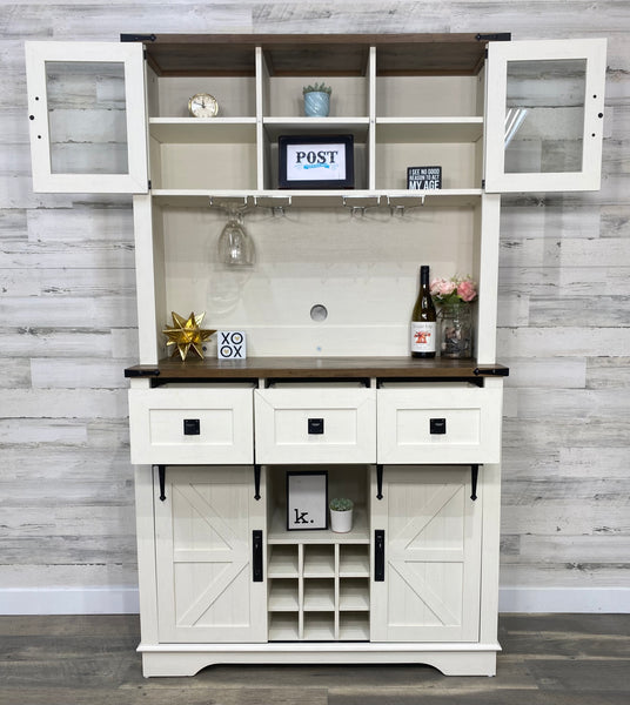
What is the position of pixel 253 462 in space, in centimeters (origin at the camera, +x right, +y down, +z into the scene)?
(-20, 35, 189)

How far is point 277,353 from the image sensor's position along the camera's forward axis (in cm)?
234

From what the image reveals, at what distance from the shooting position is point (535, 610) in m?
2.49

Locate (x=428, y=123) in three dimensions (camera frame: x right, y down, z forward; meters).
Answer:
(0.38, -0.77, 2.02)

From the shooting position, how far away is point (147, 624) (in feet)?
6.80

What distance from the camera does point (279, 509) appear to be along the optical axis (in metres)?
2.32

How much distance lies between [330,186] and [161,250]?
69 cm

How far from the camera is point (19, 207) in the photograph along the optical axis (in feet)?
7.82

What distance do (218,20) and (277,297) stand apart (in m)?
1.10

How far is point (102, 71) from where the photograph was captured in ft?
6.35

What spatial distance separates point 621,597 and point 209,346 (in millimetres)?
1990

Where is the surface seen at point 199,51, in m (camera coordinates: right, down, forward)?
(-0.39, -1.03, 2.03)

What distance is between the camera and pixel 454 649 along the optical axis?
80.9 inches

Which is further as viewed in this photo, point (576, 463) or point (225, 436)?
point (576, 463)

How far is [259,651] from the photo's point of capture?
2.08 meters

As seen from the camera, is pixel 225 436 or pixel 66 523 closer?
pixel 225 436

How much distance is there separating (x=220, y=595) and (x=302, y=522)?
0.37 metres

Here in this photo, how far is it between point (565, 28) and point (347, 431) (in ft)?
5.82

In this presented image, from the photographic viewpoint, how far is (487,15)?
2.30 m

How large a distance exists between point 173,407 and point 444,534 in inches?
39.9

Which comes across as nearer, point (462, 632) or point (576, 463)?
point (462, 632)
